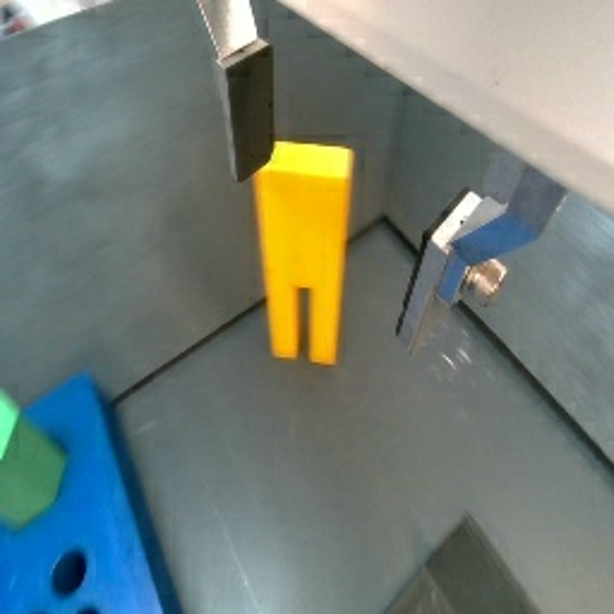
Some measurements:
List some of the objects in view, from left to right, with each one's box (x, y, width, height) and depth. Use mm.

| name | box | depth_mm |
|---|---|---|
| blue board with holes | [0, 377, 177, 237] | 213 |
| green hexagonal peg | [0, 391, 67, 139] | 207 |
| yellow block | [254, 142, 99, 223] | 215 |

